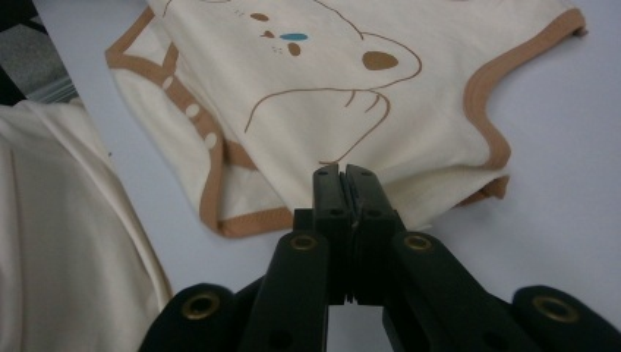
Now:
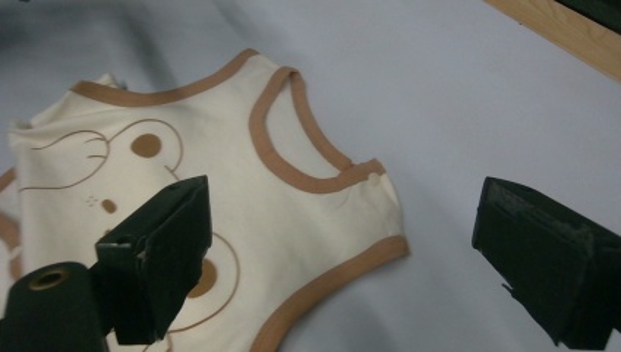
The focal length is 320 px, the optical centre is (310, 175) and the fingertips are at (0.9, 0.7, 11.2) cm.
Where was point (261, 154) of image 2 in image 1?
out of view
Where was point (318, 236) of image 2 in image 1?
[484, 29]
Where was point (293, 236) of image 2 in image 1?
[457, 32]
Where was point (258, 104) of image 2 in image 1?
out of view
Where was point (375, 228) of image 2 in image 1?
[551, 7]
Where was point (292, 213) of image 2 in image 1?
[448, 16]
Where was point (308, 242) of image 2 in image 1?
[475, 34]
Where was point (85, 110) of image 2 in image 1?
out of view
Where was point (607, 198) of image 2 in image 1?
out of view
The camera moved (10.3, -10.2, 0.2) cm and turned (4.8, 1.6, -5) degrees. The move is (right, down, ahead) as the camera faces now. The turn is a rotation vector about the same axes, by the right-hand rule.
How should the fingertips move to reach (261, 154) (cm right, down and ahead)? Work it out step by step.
Same point in image 1: out of view, so can't triangulate
Estimated depth ≈ 23.4 cm
Right of the camera = (x − centre x) × depth ÷ focal length = (261 − 310) × 23.4 ÷ 320 = -3.6 cm
Down from the camera = (y − centre y) × depth ÷ focal length = (154 − 175) × 23.4 ÷ 320 = -1.5 cm
From the fingertips = (right, down, depth) − fingertips = (-3.6, -1.5, 23.4) − (0.9, 0.7, 11.2) = (-4.5, -2.2, 12.2) cm
Between the fingers? no
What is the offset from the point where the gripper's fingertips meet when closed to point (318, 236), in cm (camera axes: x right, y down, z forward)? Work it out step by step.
Same point in image 1: (484, 29)
Lens distortion: small
With the camera's turn undone = (484, 29) rotated by (-4.8, -1.6, 5) degrees = (478, 76)
Disparity in x = 478 − 318 = 160 px
Pixels from centre = 478 − 310 = 168 px
Depth = (focal length × move right − pixels from centre × move ahead) ÷ disparity = (320 × 10.3 − 168 × 0.2) ÷ 160 = (3296 − 33.6) ÷ 160 = 3262.4 ÷ 160 = 20.4 cm
Right of the camera = (x − centre x) × depth ÷ focal length = (318 − 310) × 20.4 ÷ 320 = 0.5 cm
Down from the camera = (y − centre y) × depth ÷ focal length = (236 − 175) × 20.4 ÷ 320 = 3.9 cm
From the fingertips = (right, down, depth) − fingertips = (0.5, 3.9, 20.4) − (0.9, 0.7, 11.2) = (-0.4, 3.2, 9.2) cm
Between the fingers? no
